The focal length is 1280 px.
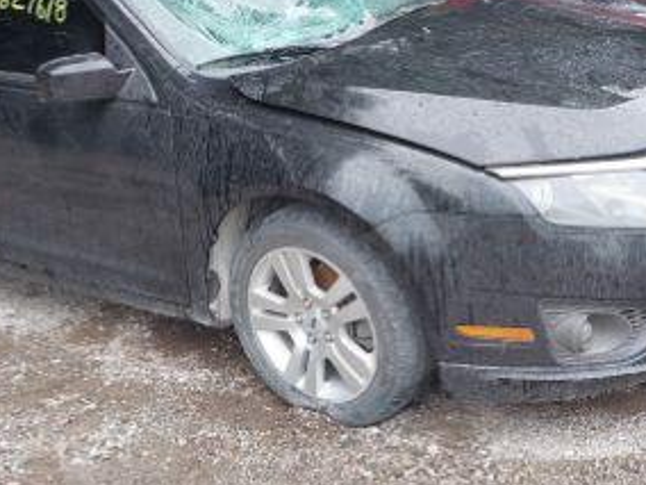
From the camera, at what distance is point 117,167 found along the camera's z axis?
4.19m

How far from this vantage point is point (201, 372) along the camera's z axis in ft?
14.5

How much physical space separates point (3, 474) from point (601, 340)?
1.85m

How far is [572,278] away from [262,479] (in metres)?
1.06

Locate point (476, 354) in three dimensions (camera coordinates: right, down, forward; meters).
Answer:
(0.43, 0.31, 3.63)

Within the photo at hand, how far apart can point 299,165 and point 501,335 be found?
0.75m

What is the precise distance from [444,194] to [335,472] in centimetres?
87

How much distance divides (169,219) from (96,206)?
336 millimetres

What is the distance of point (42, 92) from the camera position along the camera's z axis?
4127mm

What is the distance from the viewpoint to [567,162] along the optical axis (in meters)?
3.50

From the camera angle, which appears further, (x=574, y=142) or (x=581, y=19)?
(x=581, y=19)

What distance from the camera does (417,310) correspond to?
3.67 meters

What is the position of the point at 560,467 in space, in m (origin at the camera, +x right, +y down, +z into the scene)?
(0.66, 0.63, 3.64)

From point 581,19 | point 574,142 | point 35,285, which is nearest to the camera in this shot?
point 574,142

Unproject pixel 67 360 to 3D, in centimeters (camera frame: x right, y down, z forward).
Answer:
(-94, 43, 464)

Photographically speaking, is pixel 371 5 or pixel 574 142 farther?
pixel 371 5

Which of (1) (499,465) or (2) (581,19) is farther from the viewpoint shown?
(2) (581,19)

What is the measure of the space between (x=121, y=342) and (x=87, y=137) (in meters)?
0.88

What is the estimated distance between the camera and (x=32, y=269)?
471cm

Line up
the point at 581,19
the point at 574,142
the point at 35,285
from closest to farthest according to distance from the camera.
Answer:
the point at 574,142
the point at 581,19
the point at 35,285

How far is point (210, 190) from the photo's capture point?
3972mm

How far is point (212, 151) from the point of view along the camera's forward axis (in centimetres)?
393

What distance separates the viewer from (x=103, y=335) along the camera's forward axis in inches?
189
